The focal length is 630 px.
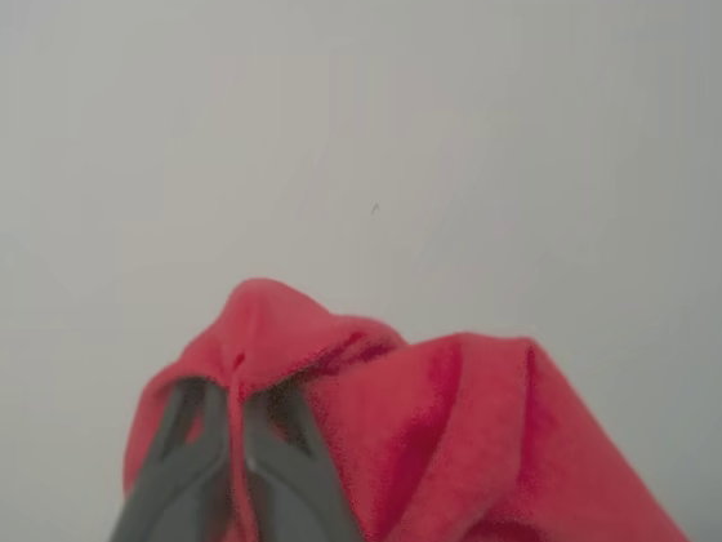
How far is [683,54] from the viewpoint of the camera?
44.4 cm

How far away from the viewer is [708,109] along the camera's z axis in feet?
1.501

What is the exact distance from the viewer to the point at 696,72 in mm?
449

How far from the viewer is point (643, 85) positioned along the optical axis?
17.58 inches

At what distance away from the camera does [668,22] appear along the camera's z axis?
1.428 ft
